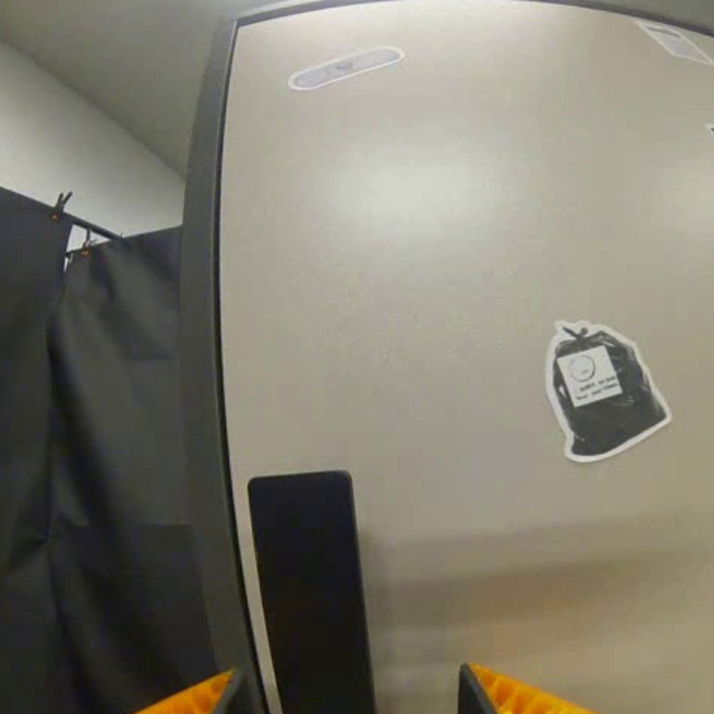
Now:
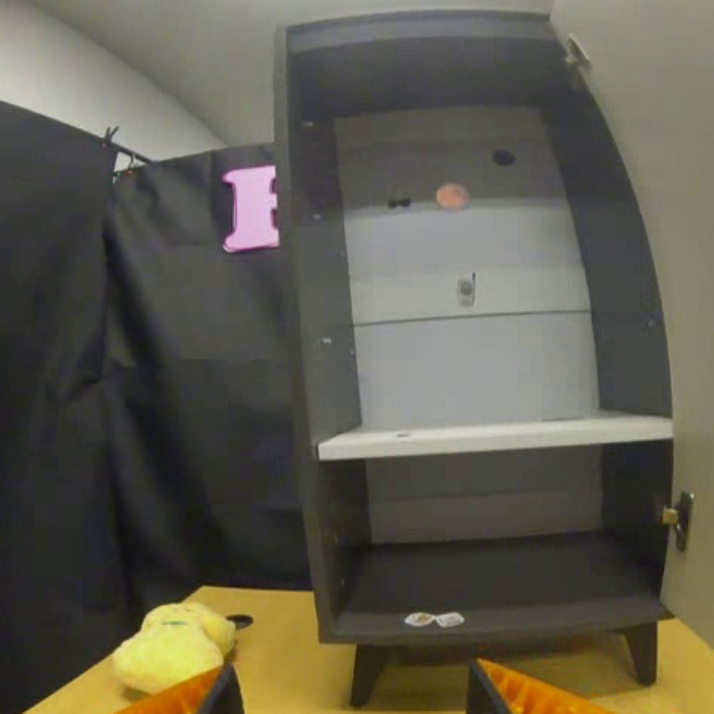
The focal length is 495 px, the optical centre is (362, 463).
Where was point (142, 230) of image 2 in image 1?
[94, 338]
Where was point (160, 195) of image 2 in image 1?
[118, 289]
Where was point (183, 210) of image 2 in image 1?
[145, 310]
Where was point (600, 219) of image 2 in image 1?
hidden
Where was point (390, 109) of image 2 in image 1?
hidden
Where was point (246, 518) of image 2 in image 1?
hidden
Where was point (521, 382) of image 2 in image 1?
hidden
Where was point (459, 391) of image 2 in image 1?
hidden
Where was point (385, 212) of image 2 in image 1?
hidden
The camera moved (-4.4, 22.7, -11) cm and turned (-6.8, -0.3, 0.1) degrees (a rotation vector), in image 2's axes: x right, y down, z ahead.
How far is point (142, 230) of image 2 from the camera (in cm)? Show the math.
In image 1: (94, 338)
Lens distortion: too large to triangulate
Depth by eye ≈ 106.5 cm
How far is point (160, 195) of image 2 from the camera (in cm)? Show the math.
In image 1: (118, 289)
Lens distortion: too large to triangulate
Depth by eye ≈ 108.2 cm
